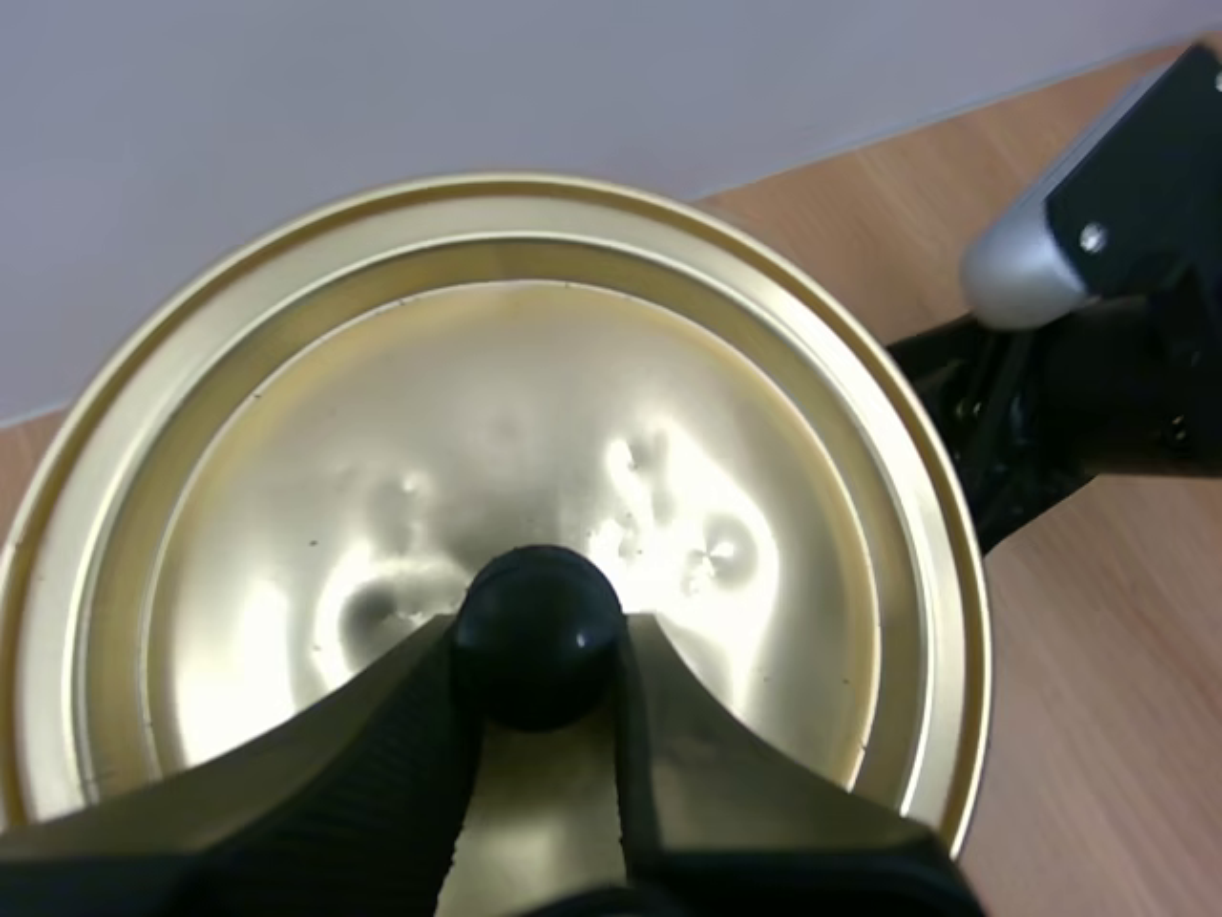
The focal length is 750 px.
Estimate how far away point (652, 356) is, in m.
0.14
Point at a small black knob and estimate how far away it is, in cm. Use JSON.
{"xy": [541, 616], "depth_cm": 11.3}
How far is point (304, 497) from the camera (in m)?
0.13
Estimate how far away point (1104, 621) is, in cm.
31.0
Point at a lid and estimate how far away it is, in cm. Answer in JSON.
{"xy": [447, 373], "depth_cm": 14.0}
